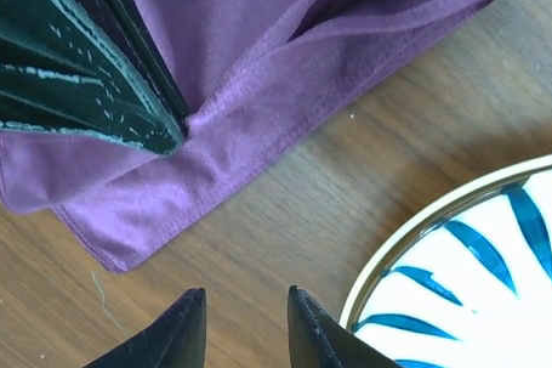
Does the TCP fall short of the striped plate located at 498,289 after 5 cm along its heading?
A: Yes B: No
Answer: B
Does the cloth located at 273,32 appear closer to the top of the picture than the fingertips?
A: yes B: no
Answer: A
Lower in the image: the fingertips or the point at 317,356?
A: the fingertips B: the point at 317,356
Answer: B
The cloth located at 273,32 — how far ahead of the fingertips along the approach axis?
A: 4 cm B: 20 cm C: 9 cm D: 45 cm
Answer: C
